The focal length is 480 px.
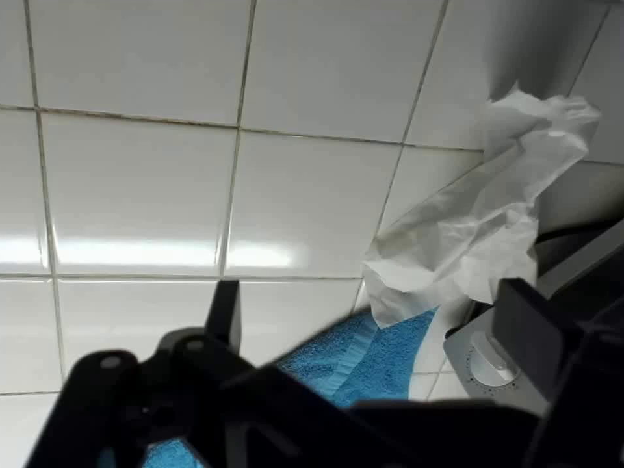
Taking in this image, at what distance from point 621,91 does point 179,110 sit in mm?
299

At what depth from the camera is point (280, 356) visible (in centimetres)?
40.1

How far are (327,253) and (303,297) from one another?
43mm

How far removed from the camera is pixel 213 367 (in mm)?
105

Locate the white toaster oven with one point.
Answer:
(489, 363)

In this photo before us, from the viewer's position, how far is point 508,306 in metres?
0.16

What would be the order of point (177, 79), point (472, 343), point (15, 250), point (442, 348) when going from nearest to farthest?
point (177, 79)
point (15, 250)
point (472, 343)
point (442, 348)

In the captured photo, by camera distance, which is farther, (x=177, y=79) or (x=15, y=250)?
(x=15, y=250)

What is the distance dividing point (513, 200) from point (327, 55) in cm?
17.4

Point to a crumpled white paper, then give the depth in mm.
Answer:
(465, 227), 330 mm

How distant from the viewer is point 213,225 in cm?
31.9

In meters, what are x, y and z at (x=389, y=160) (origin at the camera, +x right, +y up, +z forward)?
(0.052, 0.050, 0.327)

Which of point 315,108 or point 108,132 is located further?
point 315,108

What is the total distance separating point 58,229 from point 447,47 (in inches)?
10.48

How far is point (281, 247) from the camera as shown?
1.123ft

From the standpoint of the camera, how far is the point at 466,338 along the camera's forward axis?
395 mm

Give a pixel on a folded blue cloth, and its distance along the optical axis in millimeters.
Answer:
(381, 363), 420 millimeters

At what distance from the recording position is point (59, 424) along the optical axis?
0.280 ft

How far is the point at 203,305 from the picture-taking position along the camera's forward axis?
0.35 metres

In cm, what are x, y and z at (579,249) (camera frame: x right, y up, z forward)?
(20.5, -1.2, 38.2)
